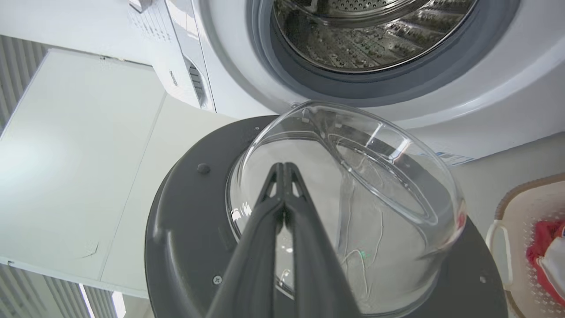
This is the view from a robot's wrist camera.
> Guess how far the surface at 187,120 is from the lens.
The surface at 187,120 is at a depth of 1.42 m.
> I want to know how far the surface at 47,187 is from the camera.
Looking through the camera, the surface at 47,187 is about 1.18 m away.
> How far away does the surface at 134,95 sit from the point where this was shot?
From the viewpoint of this photo, the surface at 134,95 is 1.46 m away.
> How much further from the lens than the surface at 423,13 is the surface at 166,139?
Along the optical axis, the surface at 166,139 is offset behind the surface at 423,13 by 0.83 m.
